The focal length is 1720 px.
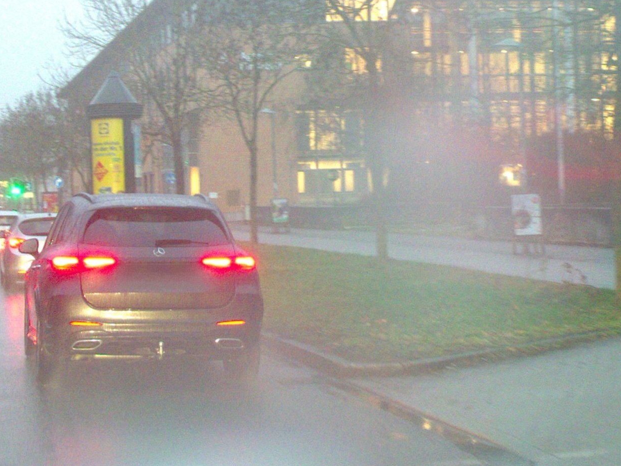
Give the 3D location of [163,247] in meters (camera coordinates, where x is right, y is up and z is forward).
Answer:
(-1.15, -0.11, 13.46)

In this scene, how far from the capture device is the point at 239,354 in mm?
13528

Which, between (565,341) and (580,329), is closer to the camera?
(565,341)

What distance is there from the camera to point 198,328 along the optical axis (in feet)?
44.2

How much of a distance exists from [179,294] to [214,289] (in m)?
0.27

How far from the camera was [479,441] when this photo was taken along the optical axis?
11.2m

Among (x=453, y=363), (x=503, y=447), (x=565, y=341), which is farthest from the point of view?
(x=565, y=341)

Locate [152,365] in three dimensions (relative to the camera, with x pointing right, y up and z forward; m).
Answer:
(-1.23, -1.02, 13.43)

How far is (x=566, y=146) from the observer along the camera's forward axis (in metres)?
62.0

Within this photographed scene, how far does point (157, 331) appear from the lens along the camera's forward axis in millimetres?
13449

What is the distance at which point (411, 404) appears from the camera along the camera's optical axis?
13.3m

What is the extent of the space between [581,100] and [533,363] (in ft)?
109

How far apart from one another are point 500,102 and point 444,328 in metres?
45.2

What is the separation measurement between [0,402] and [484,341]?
5.57m

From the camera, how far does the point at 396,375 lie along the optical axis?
14467 millimetres

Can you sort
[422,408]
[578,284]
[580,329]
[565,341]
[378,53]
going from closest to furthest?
[422,408] < [565,341] < [580,329] < [578,284] < [378,53]

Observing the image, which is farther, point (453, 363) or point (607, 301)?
point (607, 301)

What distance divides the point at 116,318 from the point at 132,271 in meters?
0.39

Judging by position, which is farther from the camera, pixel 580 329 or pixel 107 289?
pixel 580 329

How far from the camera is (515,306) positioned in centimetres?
2165

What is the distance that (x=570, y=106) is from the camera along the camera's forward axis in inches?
1926

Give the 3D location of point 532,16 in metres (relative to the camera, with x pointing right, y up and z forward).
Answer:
(2.73, 2.65, 21.17)

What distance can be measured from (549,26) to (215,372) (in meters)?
9.18
